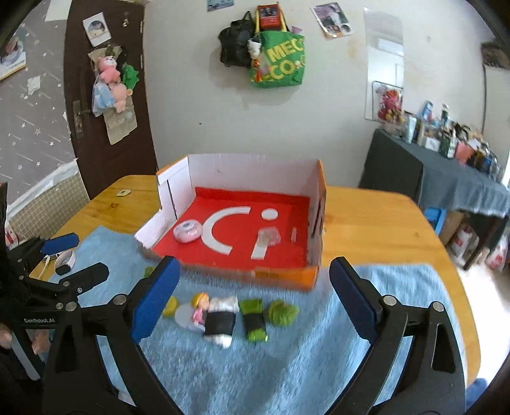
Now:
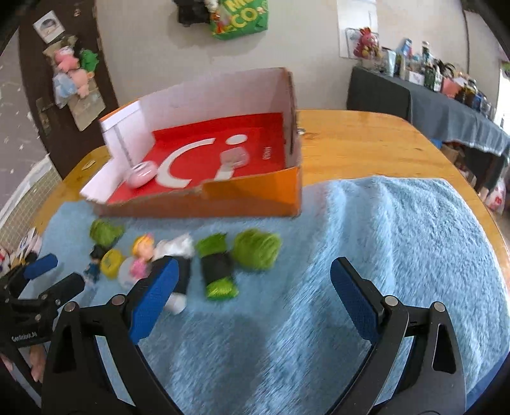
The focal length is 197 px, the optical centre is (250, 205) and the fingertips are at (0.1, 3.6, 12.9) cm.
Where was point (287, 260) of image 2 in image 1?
[300, 322]
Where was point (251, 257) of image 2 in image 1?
[279, 319]
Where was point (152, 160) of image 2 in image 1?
[197, 220]
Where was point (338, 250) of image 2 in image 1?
[333, 319]
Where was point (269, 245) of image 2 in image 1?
[291, 312]
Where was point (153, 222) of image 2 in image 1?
[200, 277]
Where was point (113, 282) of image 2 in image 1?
[168, 319]
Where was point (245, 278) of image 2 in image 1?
[272, 330]
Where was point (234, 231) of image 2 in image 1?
[266, 298]
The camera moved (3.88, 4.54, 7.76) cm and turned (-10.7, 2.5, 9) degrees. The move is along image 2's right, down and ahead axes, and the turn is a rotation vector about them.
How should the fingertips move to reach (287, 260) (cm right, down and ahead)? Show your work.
Match in image 1: (300, 322)
Lens distortion: too large to triangulate
Estimated depth ≈ 14.3 cm
Right of the camera = (x − centre x) × depth / focal length = (287 − 250) × 14.3 / 197 = 2.7 cm
Down from the camera = (y − centre y) × depth / focal length = (260 − 205) × 14.3 / 197 = 4.0 cm
Offset = (right, down, depth) − fingertips = (2.7, 4.0, 14.3) − (0.1, 3.6, 12.9) = (2.6, 0.4, 1.4) cm
If I closed now, would that point be between the fingertips? maybe
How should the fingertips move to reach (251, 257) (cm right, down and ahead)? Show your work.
Match in image 1: (279, 319)
Lens distortion: too large to triangulate
Estimated depth ≈ 14.0 cm
Right of the camera = (x − centre x) × depth / focal length = (251 − 250) × 14.0 / 197 = 0.1 cm
Down from the camera = (y − centre y) × depth / focal length = (257 − 205) × 14.0 / 197 = 3.7 cm
Offset = (right, down, depth) − fingertips = (0.1, 3.7, 14.0) − (0.1, 3.6, 12.9) = (0.0, 0.1, 1.1) cm
If I closed now, would that point be between the fingertips? maybe
